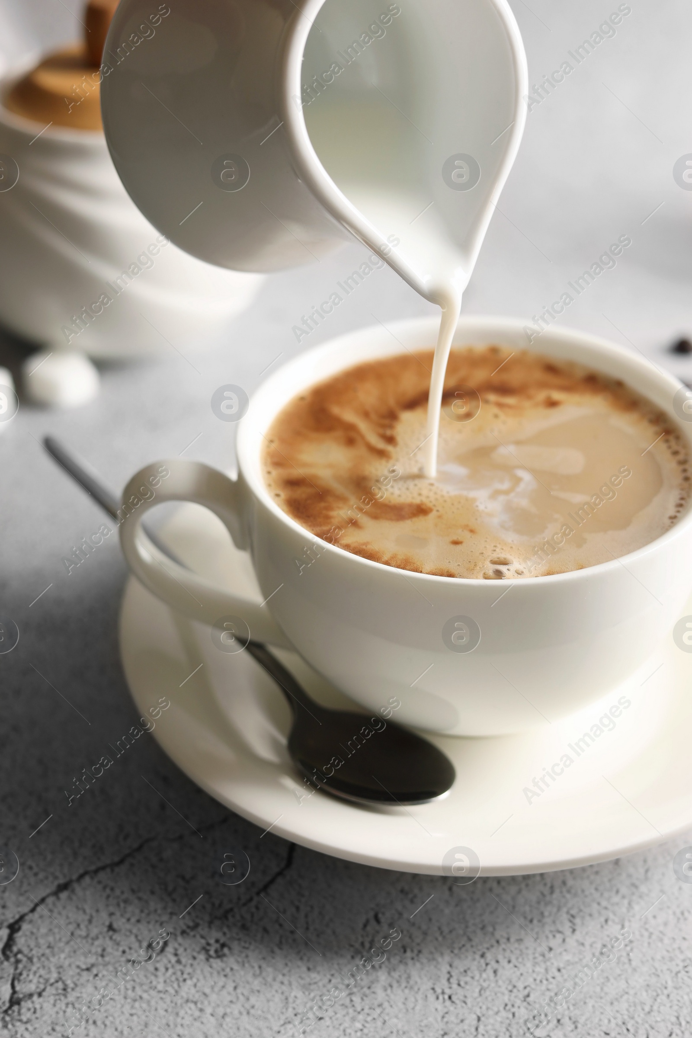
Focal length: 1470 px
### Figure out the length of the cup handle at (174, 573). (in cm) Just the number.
4.0

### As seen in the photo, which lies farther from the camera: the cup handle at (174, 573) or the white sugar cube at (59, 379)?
white sugar cube

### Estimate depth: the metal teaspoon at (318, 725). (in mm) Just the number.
284

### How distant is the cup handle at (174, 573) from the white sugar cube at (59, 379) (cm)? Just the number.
13.3

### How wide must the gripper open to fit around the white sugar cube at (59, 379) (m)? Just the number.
0.015

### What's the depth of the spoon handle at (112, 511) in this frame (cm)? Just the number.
31.2

